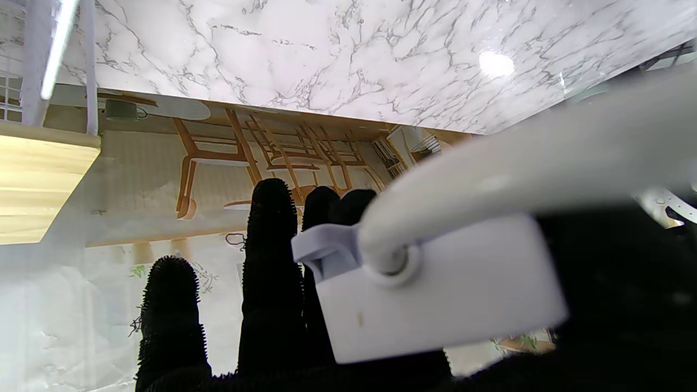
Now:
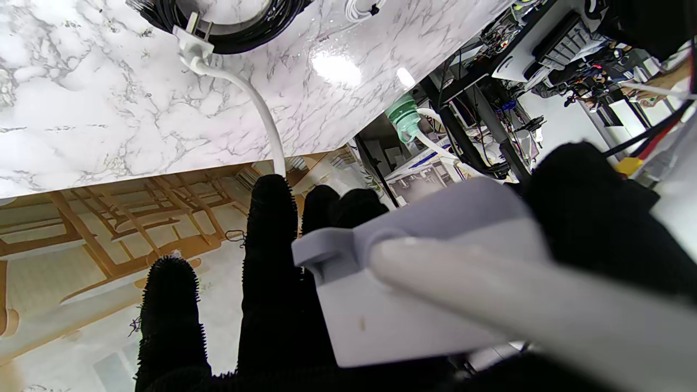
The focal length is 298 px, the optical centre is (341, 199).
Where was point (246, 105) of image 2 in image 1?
[434, 55]
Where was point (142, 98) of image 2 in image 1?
[354, 23]
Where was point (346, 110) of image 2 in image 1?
[526, 86]
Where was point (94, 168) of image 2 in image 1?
[286, 92]
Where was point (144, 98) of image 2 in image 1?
[356, 24]
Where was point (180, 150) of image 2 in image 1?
[355, 92]
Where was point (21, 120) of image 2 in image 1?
[261, 26]
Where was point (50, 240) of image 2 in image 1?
[226, 155]
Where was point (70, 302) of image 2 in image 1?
[230, 209]
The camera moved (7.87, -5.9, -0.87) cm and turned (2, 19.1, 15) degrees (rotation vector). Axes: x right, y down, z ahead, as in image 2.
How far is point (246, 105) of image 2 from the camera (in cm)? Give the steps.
Same point in image 1: (434, 55)
Lens distortion: small
With the camera's turn undone = (434, 55) rotated by (-2, -19.1, -15) degrees = (295, 65)
Parallax in x = 295 - 246 = 49 px
Pixels from centre = 295 - 341 = -46 px
Depth = (focal length * move right - pixels from centre * move ahead) / parallax = (298 * 7.87 - (-46) * (-0.87)) / 49 = (2345.26 - 40.02) / 49 = 2305.24 / 49 = 47.0 cm
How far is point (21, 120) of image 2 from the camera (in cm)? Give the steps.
Same point in image 1: (261, 26)
Lens distortion: too large to triangulate
Depth: about 28.1 cm
